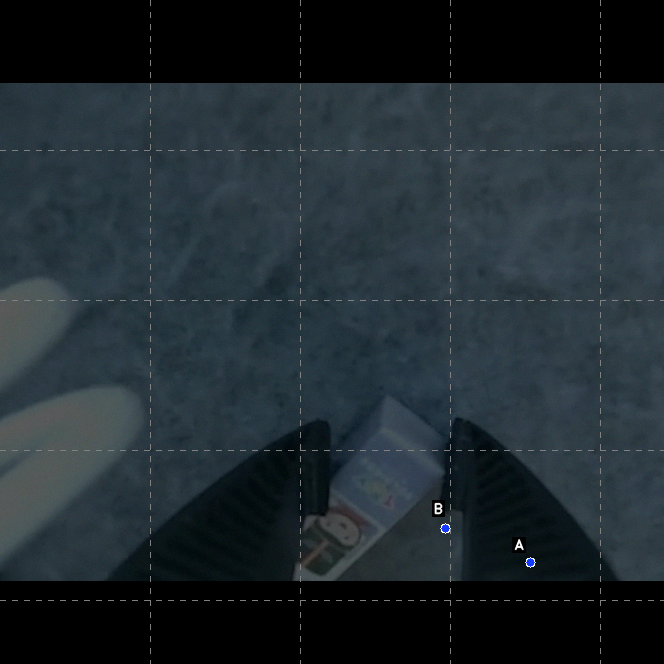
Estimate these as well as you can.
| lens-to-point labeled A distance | 8.5 centimeters. |
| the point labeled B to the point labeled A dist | 4.8 centimeters. |
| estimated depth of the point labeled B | 13.2 centimeters. |
